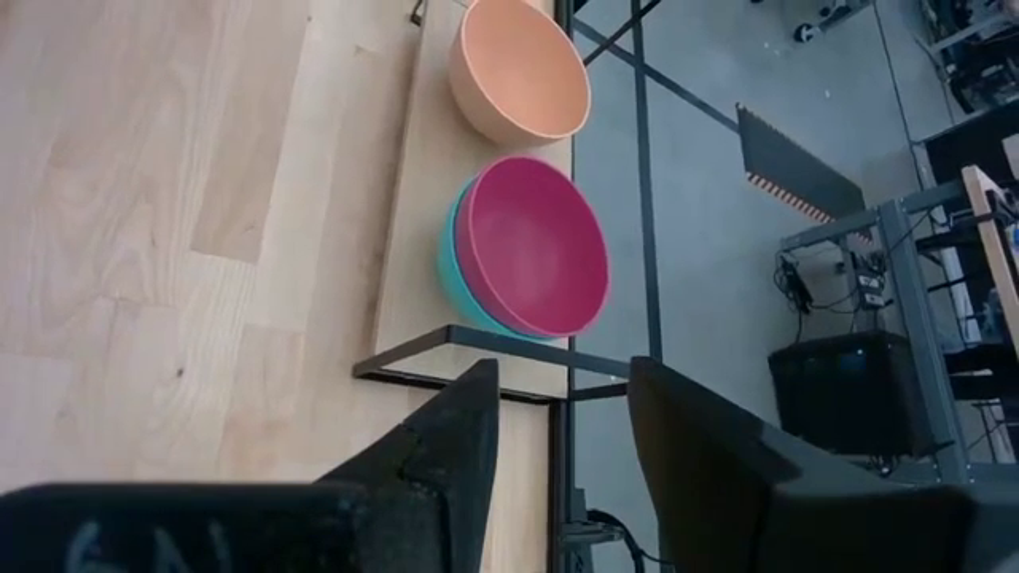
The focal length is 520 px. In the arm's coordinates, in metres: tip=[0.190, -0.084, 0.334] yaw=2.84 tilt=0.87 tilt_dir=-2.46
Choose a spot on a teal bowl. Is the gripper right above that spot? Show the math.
Teal bowl: at (451, 277)
Where the gripper would land: (266, 439)
Offset right in the image ≈ 0.097 m
Offset up in the image ≈ 0.118 m
Image right, in the arm's axes = (cos(yaw), sin(yaw)) = (cos(2.84), sin(2.84)) = (-0.955, 0.297)
Image up, in the arm's axes = (-sin(yaw), cos(yaw)) = (-0.297, -0.955)
Move = offset right × image right + offset up × image up = 0.097 × (-0.955, 0.297) + 0.118 × (-0.297, -0.955) = (-0.128, -0.084) m
Target = tip + move = (0.190, -0.084) + (-0.128, -0.084) = (0.062, -0.168) m
Distance to move = √((-0.128)² + (-0.084)²) = 0.153 m
Lined up (within 0.02 m)? 0.153 ≥ 0.02, so no
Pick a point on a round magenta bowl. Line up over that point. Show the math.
Round magenta bowl: at (532, 253)
Where the gripper would land: (266, 439)
Offset right in the image ≈ 0.181 m
Offset up in the image ≈ 0.161 m
Image right, in the arm's axes = (cos(yaw), sin(yaw)) = (cos(2.84), sin(2.84)) = (-0.955, 0.297)
Image up, in the arm's axes = (-sin(yaw), cos(yaw)) = (-0.297, -0.955)
Move = offset right × image right + offset up × image up = 0.181 × (-0.955, 0.297) + 0.161 × (-0.297, -0.955) = (-0.221, -0.100) m
Target = tip + move = (0.190, -0.084) + (-0.221, -0.100) = (-0.031, -0.184) m
Distance to move = √((-0.221)² + (-0.100)²) = 0.243 m
Lined up before the move (within 0.02 m)? 0.243 ≥ 0.02, so no
